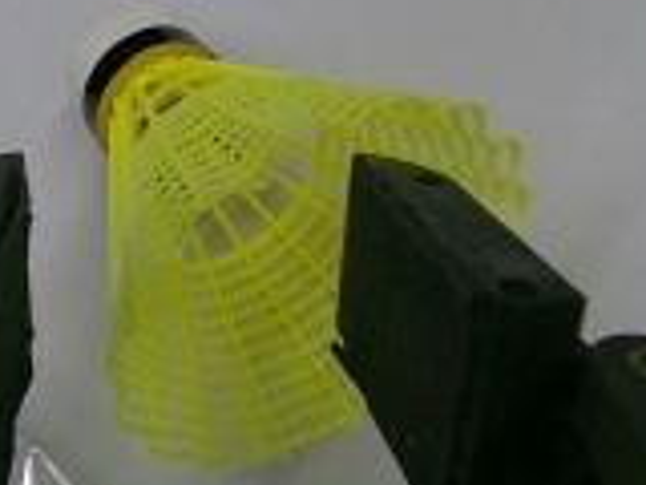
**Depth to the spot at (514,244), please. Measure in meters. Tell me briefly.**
Measured from the camera, the spot at (514,244) is 0.089 meters away.

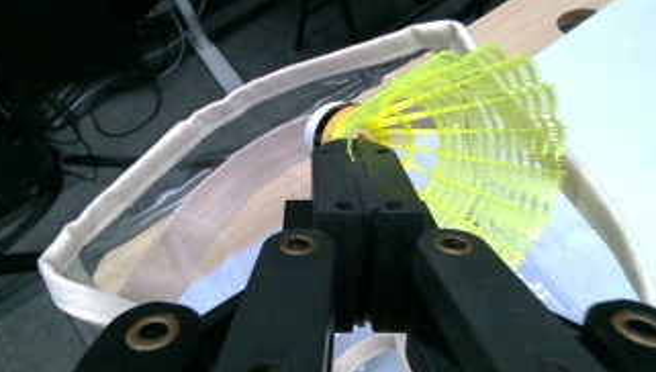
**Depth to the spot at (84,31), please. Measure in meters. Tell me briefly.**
Measured from the camera, the spot at (84,31) is 1.411 meters away.

